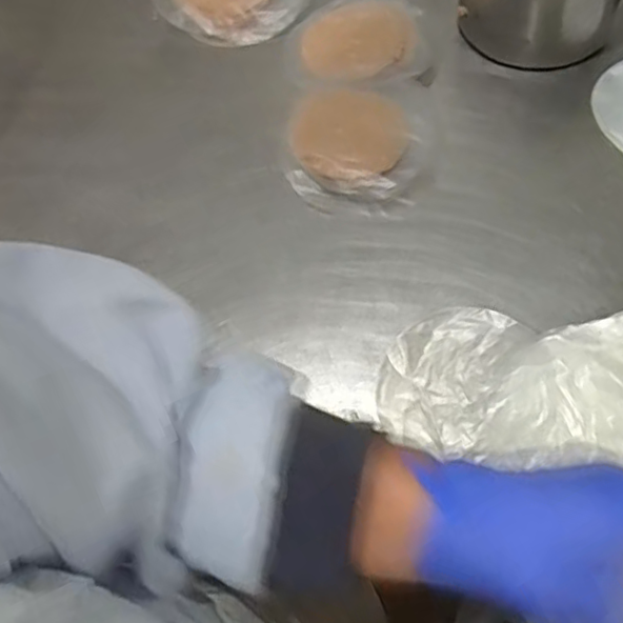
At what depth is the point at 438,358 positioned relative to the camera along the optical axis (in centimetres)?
45.8

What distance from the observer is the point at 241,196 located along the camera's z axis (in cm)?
54.4

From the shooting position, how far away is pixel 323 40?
550mm

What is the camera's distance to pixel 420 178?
1.651 ft

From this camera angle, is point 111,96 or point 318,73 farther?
point 111,96

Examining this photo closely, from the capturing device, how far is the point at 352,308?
1.604 ft

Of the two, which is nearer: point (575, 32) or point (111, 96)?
point (575, 32)

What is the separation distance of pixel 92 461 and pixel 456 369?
0.266 meters

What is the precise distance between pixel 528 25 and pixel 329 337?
0.323 metres

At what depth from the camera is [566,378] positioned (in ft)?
1.383

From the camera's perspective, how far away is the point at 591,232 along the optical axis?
47.7 centimetres

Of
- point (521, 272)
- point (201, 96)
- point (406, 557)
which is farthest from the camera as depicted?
point (201, 96)

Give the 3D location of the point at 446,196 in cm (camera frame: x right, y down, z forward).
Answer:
(10.9, -9.3, 50.5)

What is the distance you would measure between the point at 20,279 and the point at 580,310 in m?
0.357

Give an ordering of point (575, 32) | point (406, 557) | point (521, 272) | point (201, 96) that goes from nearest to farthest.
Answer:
1. point (406, 557)
2. point (521, 272)
3. point (575, 32)
4. point (201, 96)

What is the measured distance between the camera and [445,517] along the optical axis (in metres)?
0.281

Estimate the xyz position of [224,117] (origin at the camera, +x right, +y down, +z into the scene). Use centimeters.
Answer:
(-7.5, -17.3, 57.1)

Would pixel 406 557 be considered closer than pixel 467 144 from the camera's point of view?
Yes

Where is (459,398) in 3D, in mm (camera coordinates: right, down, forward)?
(103, 59, 444)

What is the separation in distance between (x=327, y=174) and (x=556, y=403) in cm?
24.4

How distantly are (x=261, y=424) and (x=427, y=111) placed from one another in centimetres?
33.8

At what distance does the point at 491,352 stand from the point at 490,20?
297 mm

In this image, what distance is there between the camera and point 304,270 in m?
0.509
